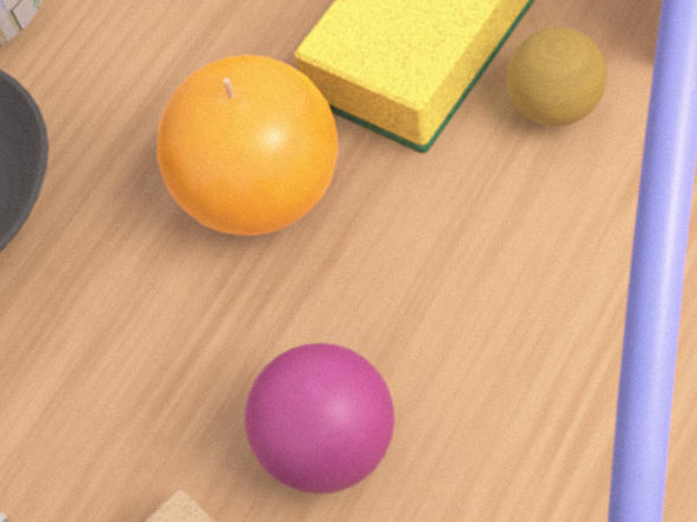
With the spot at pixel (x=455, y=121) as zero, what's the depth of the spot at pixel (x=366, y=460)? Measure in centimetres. Estimated -11.2 cm.
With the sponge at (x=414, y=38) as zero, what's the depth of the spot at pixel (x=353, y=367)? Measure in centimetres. Estimated -9.0 cm.
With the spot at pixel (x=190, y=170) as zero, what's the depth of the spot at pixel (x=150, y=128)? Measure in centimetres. Estimated 8.5 cm.
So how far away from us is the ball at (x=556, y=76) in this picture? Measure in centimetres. I'd estimate 54.3 cm.
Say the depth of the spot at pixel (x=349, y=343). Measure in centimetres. The spot at pixel (x=349, y=343) sits about 53.6 cm away.
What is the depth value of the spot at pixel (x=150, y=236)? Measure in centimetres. Approximately 57.4 cm.
